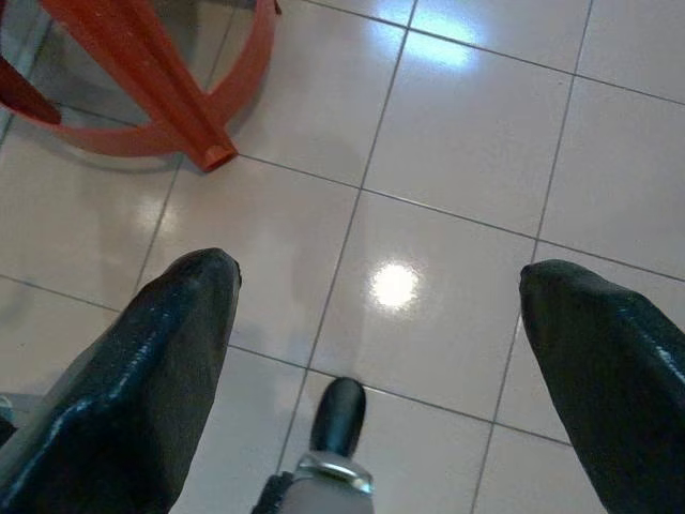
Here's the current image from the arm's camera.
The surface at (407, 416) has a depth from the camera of 638 millimeters.
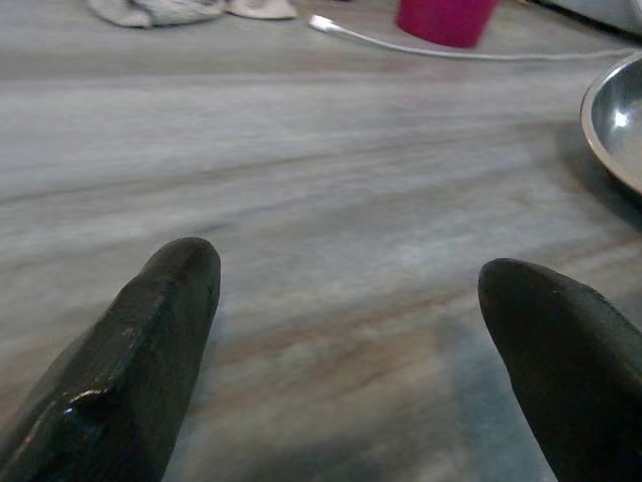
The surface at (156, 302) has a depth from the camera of 69 millimeters.
